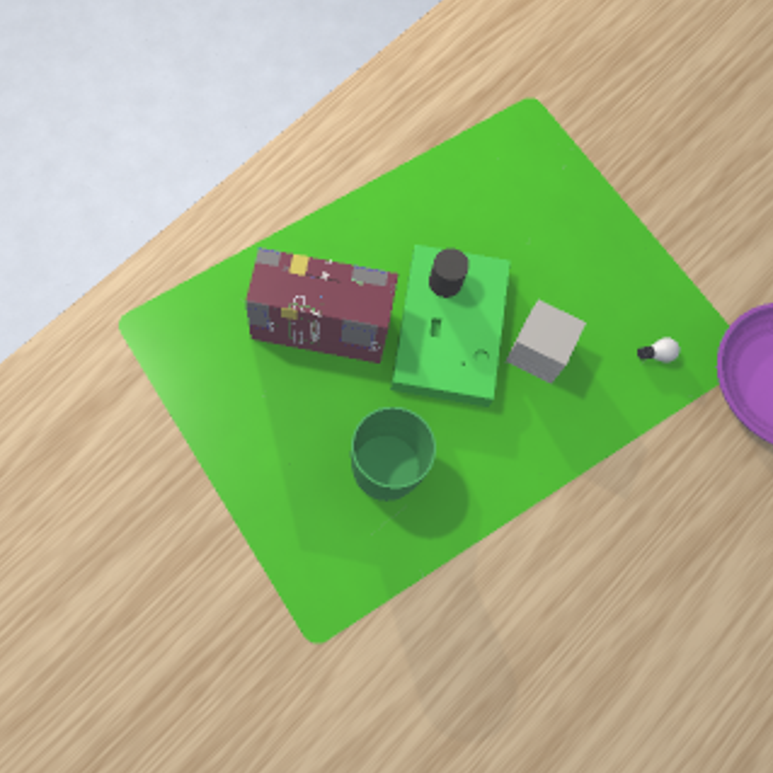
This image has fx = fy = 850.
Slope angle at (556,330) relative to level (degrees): 0
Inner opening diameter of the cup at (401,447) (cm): 6.6
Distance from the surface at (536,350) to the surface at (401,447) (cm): 14.9
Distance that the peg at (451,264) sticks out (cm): 3.6
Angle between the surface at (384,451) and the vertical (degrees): 89
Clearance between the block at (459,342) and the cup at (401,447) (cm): 4.2
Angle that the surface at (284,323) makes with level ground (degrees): 90
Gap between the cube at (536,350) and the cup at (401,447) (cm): 12.2
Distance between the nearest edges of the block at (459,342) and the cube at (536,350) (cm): 1.0
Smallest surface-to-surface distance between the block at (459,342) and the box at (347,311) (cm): 1.2
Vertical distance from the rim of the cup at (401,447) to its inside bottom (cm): 6.5
